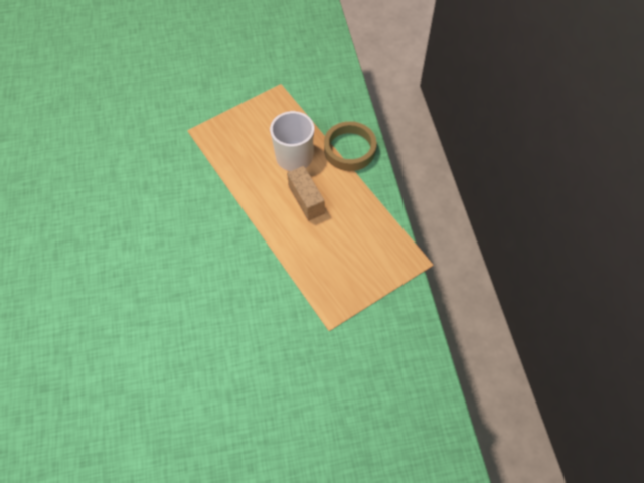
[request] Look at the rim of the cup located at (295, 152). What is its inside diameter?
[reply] 6.8 cm
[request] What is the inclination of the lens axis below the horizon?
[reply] 62°
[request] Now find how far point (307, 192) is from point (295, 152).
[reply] 7.6 cm
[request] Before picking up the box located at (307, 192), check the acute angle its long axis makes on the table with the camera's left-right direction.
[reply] 63°
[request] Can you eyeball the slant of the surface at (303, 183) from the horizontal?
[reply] 0°
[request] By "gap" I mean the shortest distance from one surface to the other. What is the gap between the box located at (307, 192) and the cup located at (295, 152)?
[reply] 2.1 cm
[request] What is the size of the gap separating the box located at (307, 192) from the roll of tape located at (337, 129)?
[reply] 5.7 cm
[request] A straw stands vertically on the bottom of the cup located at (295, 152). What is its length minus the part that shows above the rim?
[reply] 7.4 cm
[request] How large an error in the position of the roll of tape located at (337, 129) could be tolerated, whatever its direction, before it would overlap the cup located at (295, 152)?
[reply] 1.9 cm
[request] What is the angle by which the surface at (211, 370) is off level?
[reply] 0°
